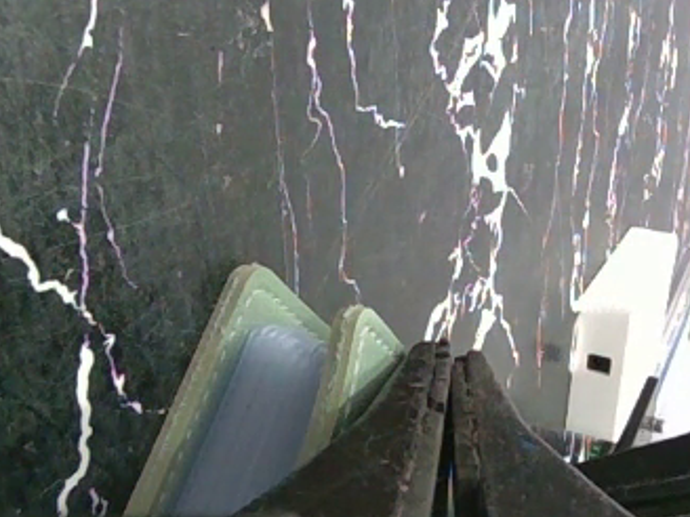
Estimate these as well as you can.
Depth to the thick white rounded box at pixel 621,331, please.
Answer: Looks like 36.8 cm.
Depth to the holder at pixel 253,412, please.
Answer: Looks like 13.6 cm.
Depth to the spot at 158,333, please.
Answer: Looks like 12.5 cm.
